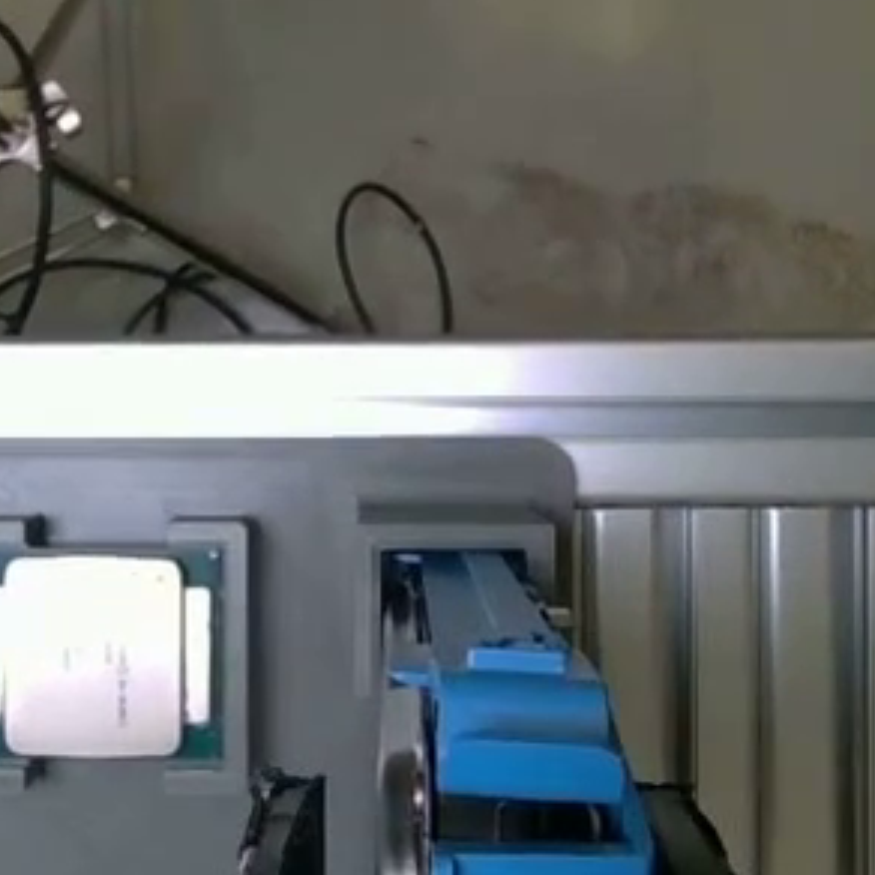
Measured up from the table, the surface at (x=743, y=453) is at 0 cm.
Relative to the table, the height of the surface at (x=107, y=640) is 2 cm.
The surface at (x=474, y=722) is 15 cm above the table.
